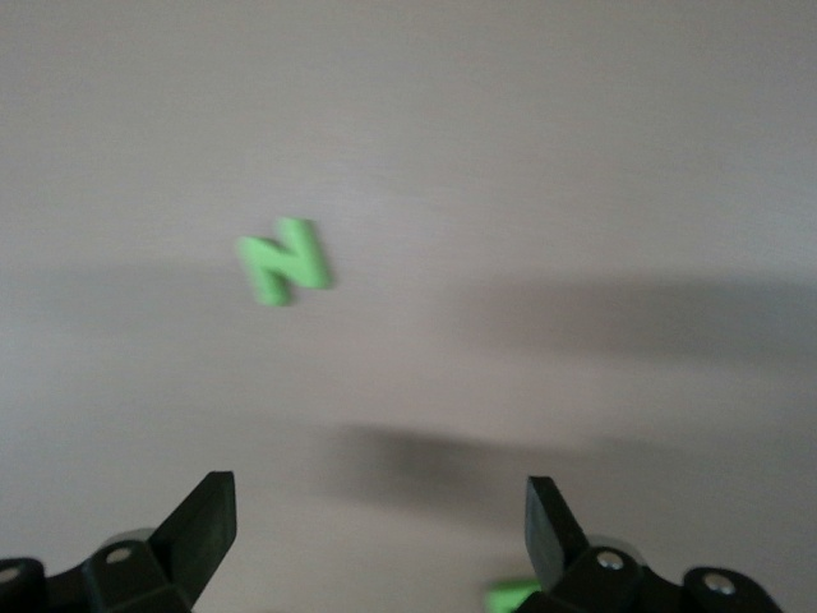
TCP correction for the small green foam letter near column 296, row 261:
3.9 cm left and 7.9 cm up
